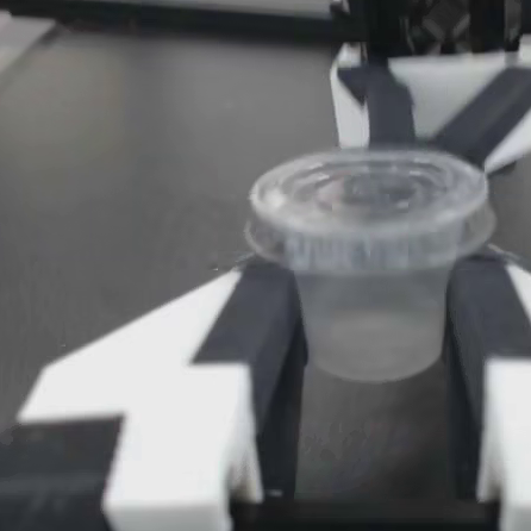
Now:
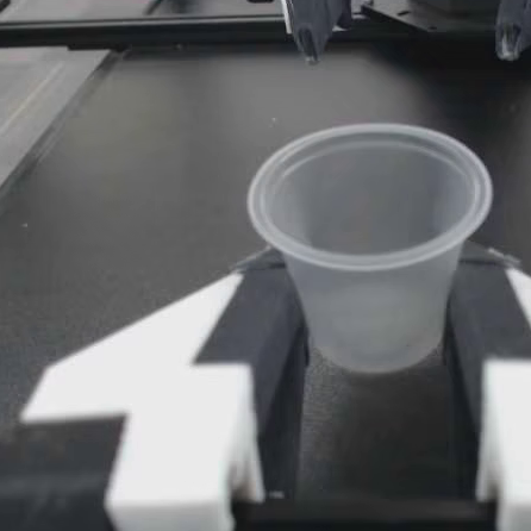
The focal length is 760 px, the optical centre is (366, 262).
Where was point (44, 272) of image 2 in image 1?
out of view
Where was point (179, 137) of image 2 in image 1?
[123, 115]
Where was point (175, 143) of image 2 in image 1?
[118, 121]
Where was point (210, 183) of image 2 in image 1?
[153, 165]
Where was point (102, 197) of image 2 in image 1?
[31, 168]
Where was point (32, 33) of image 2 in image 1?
out of view
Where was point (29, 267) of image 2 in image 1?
out of view
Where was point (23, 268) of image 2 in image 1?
out of view
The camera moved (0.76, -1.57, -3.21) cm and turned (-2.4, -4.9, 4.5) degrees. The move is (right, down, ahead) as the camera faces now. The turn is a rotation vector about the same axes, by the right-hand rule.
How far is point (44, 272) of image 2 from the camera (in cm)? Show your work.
In image 1: out of view, so can't triangulate
Depth by eye ~ 39.7 cm
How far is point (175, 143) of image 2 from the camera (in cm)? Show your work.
In image 1: (118, 121)
Lens distortion: small
Corrected for the turn = (118, 121) rotated by (2.4, 4.9, -4.5) degrees = (175, 109)
Shift in y = 109 - 143 = -34 px
Pixels from centre = 109 - 262 = -153 px
Depth = (focal length * move down - pixels from centre * move ahead) / shift = (760 * (-1.57) - (-153) * (-3.21)) / (-34) = (-1193.2 - 491.13) / (-34) = -1684.33 / (-34) = 49.5 cm
